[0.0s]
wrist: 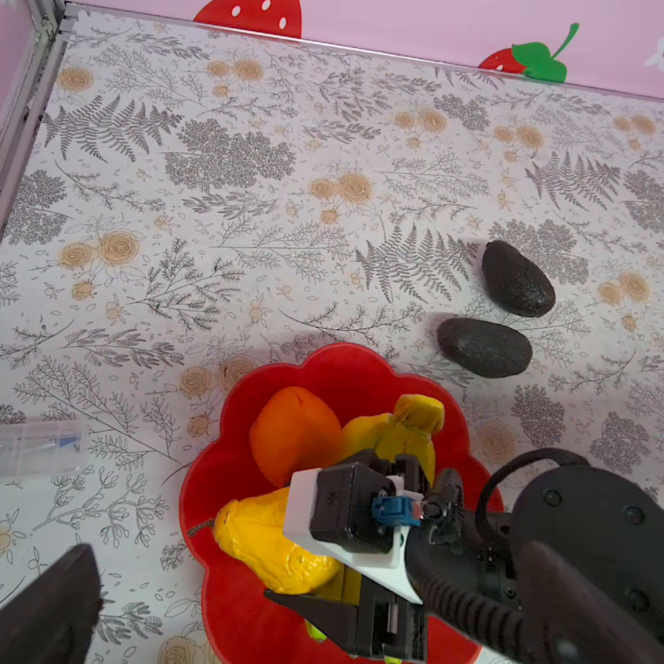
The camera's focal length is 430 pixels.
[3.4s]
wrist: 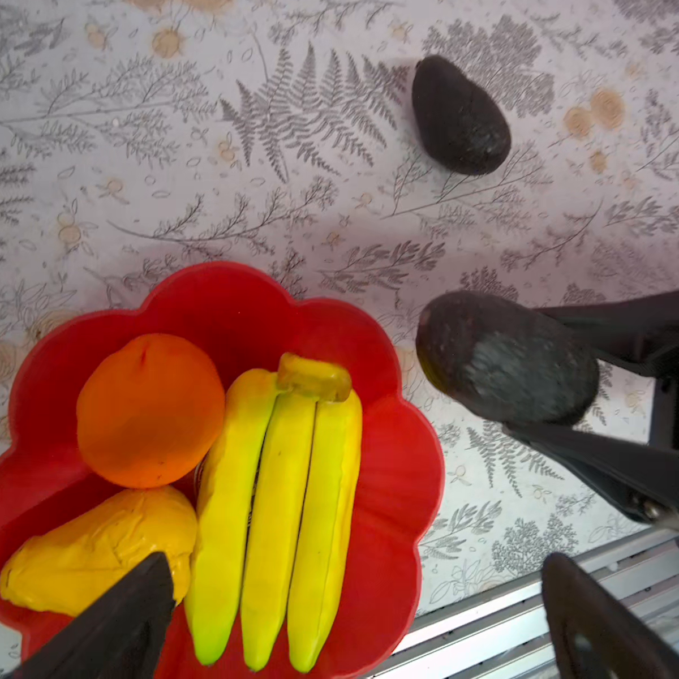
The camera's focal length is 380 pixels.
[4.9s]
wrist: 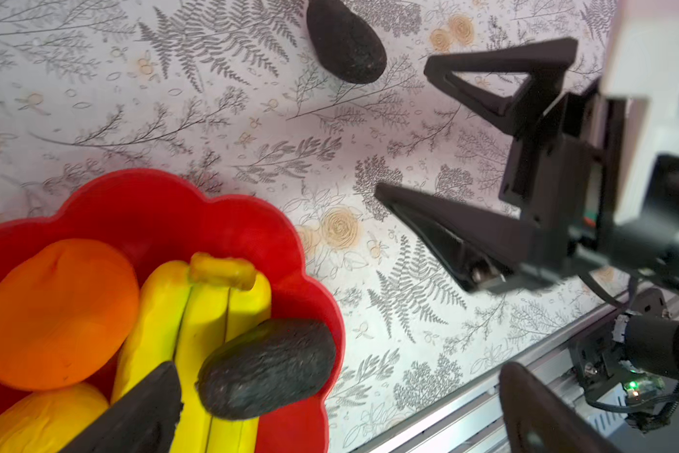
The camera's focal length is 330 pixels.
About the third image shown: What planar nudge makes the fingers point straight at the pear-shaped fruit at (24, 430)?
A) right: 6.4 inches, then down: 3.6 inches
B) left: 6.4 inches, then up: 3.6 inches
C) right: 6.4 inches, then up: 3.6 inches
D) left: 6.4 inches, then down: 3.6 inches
D
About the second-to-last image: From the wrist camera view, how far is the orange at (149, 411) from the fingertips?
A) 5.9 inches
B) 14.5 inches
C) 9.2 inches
A
